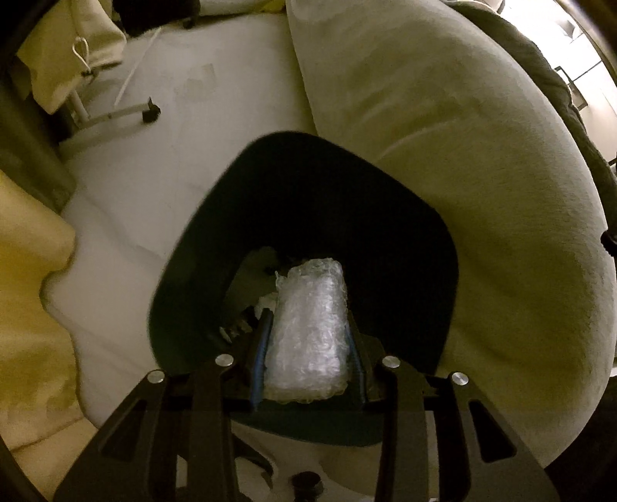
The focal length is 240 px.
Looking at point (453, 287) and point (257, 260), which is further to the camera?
point (257, 260)

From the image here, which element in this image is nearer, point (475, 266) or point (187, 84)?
point (475, 266)

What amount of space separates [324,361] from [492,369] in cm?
15.8

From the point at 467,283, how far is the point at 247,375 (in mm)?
186

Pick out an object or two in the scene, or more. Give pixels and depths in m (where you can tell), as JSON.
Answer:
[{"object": "bubble wrap", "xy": [309, 332], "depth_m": 0.094}, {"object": "bin", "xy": [216, 239]}]

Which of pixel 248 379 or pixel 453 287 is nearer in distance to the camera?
pixel 248 379

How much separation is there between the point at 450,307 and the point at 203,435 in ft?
0.677

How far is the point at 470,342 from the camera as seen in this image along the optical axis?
0.512 ft

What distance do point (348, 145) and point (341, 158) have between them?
15.4 centimetres

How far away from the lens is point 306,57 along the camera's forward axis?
1.409 feet

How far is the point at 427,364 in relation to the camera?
0.184m

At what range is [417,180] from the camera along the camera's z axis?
207 millimetres

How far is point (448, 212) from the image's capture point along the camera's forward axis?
0.591ft

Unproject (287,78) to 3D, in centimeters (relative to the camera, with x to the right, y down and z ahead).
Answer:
(-5.8, -51.9, 55.2)

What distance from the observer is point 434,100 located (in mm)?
169

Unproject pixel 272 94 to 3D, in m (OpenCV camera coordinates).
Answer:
(-0.093, -0.431, 0.524)

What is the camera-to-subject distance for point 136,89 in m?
0.418

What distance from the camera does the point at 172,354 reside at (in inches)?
5.01
